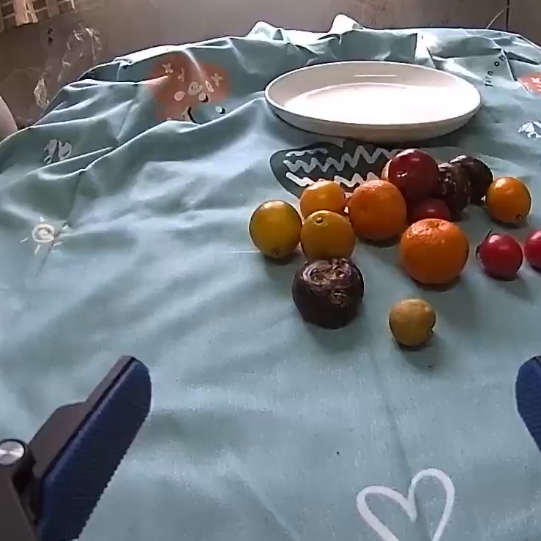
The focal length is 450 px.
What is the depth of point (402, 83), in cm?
60.1
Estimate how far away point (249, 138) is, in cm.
48.2
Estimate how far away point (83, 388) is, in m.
0.222
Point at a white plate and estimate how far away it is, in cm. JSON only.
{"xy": [377, 101], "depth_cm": 55.1}
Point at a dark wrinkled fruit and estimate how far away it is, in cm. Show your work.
Location: (329, 285)
Edges: (292, 293), (363, 293)
Span in pixels = 363 - 292 = 71 px
Real span ≈ 4.2 cm
Depth = focal length · real span / span in pixels = 450 · 4.2 / 71 = 26.6 cm
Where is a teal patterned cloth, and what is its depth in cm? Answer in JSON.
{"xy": [324, 510], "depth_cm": 16.4}
